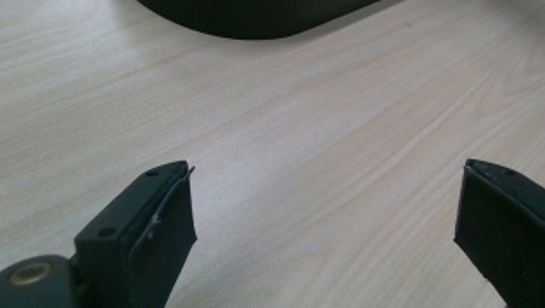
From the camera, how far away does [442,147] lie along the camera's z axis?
0.207 metres

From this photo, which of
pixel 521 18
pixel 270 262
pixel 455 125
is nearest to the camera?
pixel 270 262

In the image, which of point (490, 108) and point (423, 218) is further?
point (490, 108)

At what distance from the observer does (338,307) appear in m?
0.148

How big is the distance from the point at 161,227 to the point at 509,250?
7.4 centimetres

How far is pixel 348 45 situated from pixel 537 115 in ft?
0.457

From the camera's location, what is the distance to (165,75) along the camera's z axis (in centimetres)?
18.7

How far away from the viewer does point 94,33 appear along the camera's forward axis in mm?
189

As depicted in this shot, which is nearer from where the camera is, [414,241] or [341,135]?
[414,241]

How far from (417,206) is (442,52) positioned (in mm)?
129

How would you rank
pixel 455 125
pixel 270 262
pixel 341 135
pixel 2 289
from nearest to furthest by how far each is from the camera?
pixel 2 289 → pixel 270 262 → pixel 341 135 → pixel 455 125

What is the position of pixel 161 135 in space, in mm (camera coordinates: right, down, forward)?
(-49, -8, 169)

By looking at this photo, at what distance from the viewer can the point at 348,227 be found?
0.168 meters

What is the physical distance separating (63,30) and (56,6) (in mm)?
17

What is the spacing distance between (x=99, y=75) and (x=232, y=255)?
10.4 cm

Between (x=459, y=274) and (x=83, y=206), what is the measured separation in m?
0.164

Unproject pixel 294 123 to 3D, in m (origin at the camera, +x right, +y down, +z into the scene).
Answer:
(0.012, -0.015, 0.191)

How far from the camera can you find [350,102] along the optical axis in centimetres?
20.8

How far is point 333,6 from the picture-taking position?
0.750ft

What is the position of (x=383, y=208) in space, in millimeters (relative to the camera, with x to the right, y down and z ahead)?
(53, 26, 177)

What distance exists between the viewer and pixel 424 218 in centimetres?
18.0

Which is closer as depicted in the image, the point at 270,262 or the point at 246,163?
the point at 270,262

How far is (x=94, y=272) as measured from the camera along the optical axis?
0.066m
